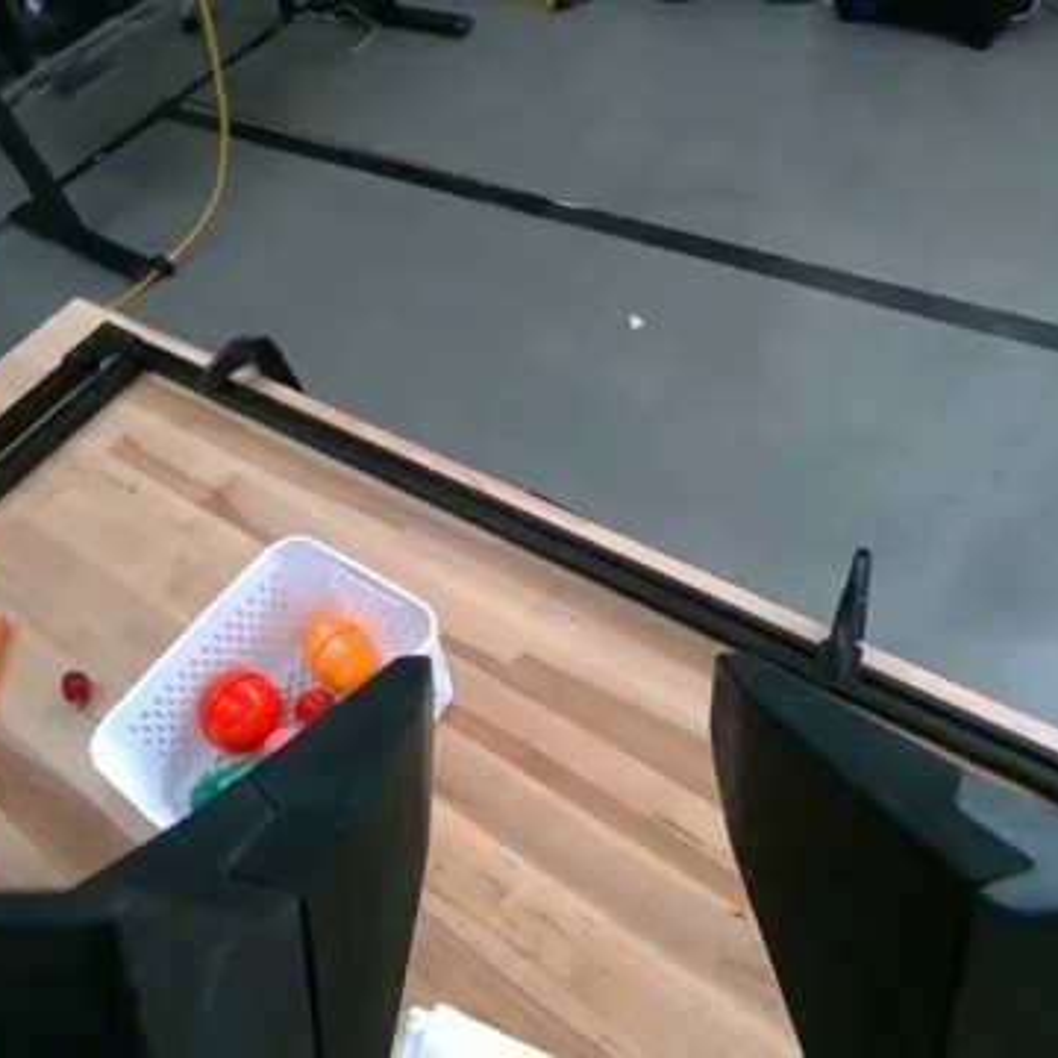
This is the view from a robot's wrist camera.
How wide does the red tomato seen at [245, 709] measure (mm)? 52
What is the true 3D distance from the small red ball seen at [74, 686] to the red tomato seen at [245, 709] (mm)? 174
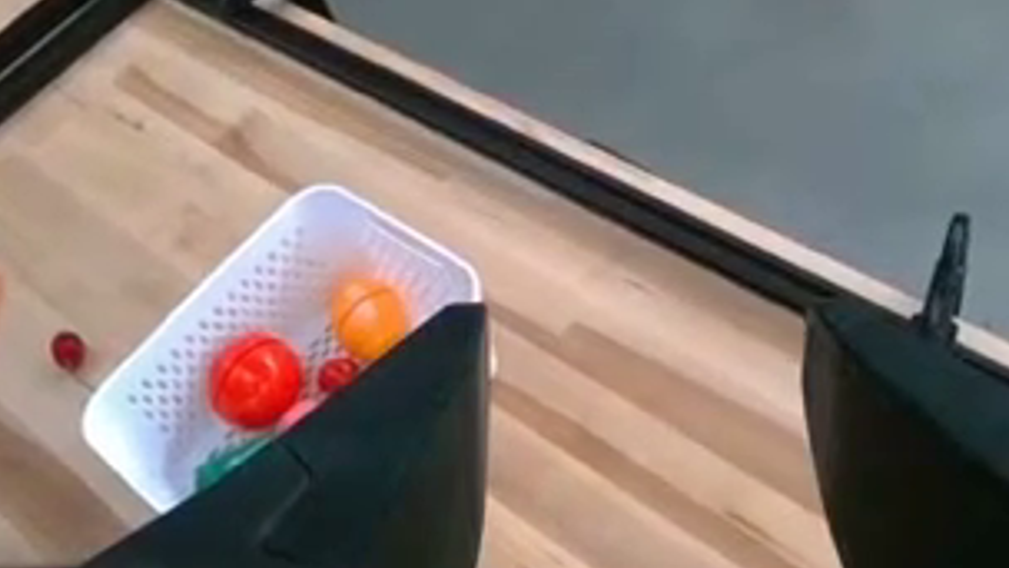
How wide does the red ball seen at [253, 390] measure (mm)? 51
